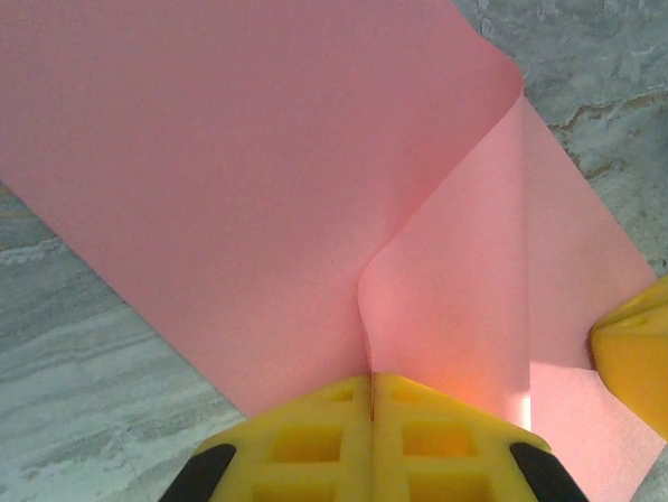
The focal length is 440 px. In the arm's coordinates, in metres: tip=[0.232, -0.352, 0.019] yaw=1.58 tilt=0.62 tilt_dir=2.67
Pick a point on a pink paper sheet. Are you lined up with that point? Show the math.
Pink paper sheet: pixel (289, 155)
Where the gripper would land, going straight down: (366, 396)
Error right in the image ≈ -0.018 m
Error up in the image ≈ 0.051 m
Image right, in the arm's axes = (cos(yaw), sin(yaw)) = (cos(1.58), sin(1.58)) = (-0.009, 1.000)
Image up, in the arm's axes = (-sin(yaw), cos(yaw)) = (-1.000, -0.009)
Move = error right × image right + error up × image up = -0.018 × (-0.009, 1.000) + 0.051 × (-1.000, -0.009) = (-0.051, -0.018) m
New position = tip + move = (0.232, -0.352) + (-0.051, -0.018) = (0.181, -0.370) m
Distance to move = √((-0.051)² + (-0.018)²) = 0.054 m
Lined up (within 0.02 m)? 0.054 ≥ 0.02, so no
